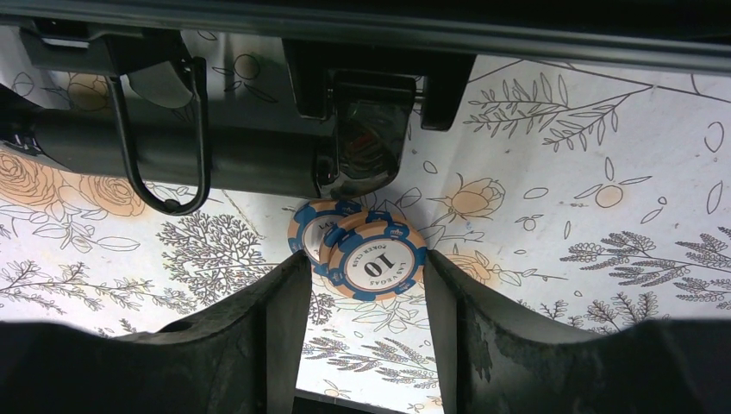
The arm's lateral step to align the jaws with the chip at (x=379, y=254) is 0.5 cm to the right.
